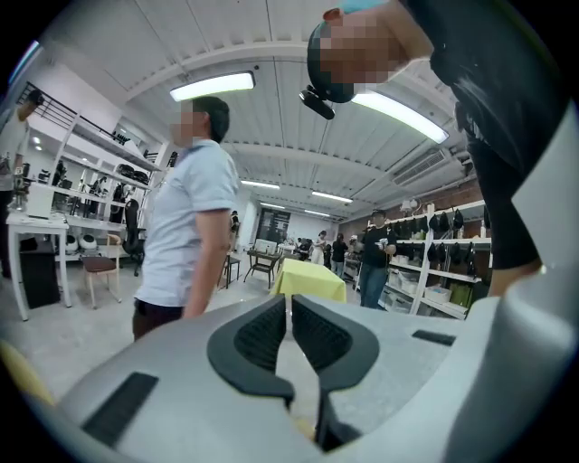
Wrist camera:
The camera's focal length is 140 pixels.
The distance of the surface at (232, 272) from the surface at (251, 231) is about 222 cm.
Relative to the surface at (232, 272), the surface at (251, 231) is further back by 201 cm.
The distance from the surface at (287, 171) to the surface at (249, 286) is 308 cm.
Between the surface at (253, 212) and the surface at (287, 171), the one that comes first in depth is the surface at (287, 171).
